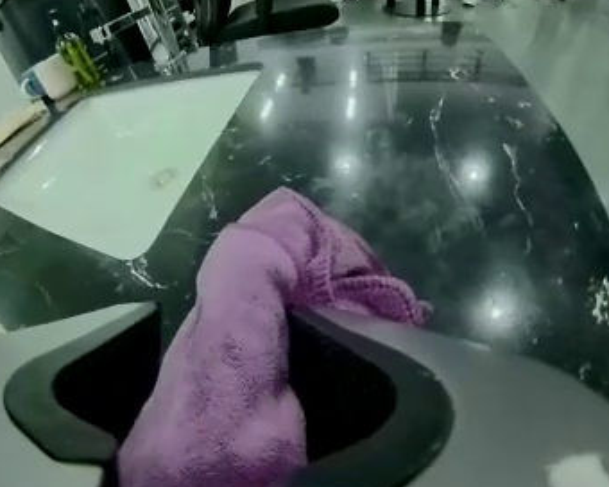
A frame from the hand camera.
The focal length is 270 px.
How far is the spot at pixel (61, 45) from me, looking through this camera (cm)? Tell me briefly.
In camera coordinates, the spot at pixel (61, 45) has a depth of 30.4 centimeters.
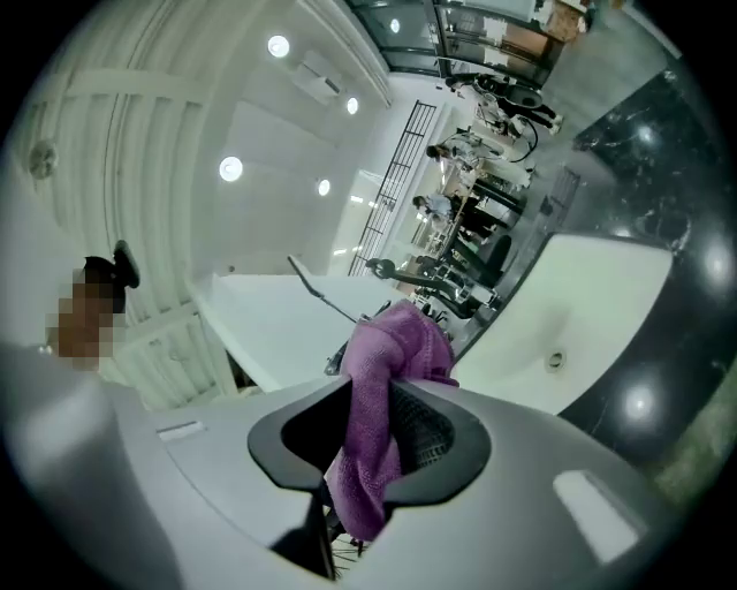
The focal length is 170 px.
How far is the spot at pixel (382, 402) from me, looking through this camera (cm)? Tell me briefly.
In camera coordinates, the spot at pixel (382, 402) has a depth of 9.4 centimeters.
